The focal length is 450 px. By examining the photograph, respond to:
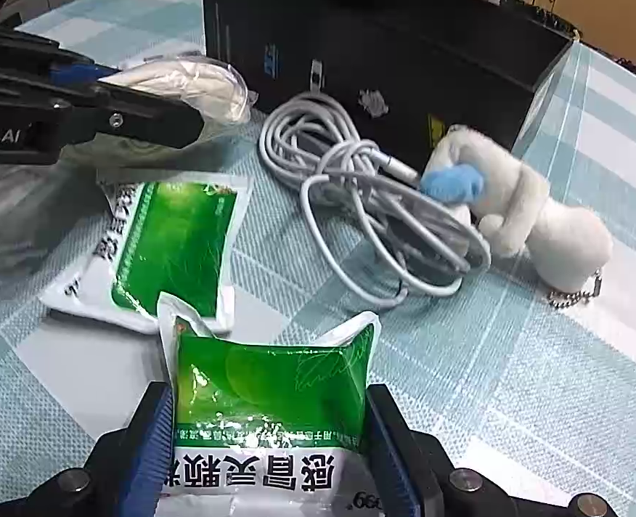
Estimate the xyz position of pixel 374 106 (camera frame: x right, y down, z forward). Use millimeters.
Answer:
(26, -69, 193)

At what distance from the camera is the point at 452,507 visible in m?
0.070

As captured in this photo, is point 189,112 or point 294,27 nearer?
point 189,112

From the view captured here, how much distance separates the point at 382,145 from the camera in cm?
20.4

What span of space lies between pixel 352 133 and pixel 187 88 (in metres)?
0.072

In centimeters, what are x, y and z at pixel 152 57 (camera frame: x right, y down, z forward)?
(-11.7, -15.0, 28.6)

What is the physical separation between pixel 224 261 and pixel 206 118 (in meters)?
0.059

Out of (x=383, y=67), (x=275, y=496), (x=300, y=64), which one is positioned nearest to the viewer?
(x=275, y=496)

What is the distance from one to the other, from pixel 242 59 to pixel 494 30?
0.153 m

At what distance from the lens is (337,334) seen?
5.29 inches

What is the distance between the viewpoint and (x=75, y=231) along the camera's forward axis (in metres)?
0.175

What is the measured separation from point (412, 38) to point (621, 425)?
0.177 metres

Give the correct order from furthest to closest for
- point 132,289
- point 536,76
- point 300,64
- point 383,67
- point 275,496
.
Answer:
1. point 536,76
2. point 300,64
3. point 383,67
4. point 132,289
5. point 275,496

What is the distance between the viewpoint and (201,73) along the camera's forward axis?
0.545ft

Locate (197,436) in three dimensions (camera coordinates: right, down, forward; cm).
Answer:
(-3.0, 4.5, 10.3)

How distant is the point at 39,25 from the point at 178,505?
45.8 centimetres

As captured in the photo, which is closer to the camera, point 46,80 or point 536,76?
point 46,80

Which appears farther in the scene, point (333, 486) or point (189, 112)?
point (189, 112)

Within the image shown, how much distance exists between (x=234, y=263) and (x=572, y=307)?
149 millimetres

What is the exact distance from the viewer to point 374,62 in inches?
7.06

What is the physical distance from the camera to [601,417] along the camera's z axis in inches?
5.65

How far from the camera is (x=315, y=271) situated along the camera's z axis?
0.570 ft

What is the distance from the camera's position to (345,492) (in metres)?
0.104
